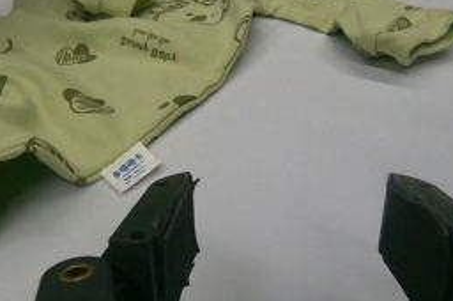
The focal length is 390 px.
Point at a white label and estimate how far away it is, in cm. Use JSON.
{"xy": [130, 167], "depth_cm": 19.3}
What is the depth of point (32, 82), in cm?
23.2
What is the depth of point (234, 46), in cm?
25.8
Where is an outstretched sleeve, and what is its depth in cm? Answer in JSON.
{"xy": [404, 27], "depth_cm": 23.8}
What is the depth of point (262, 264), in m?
0.151
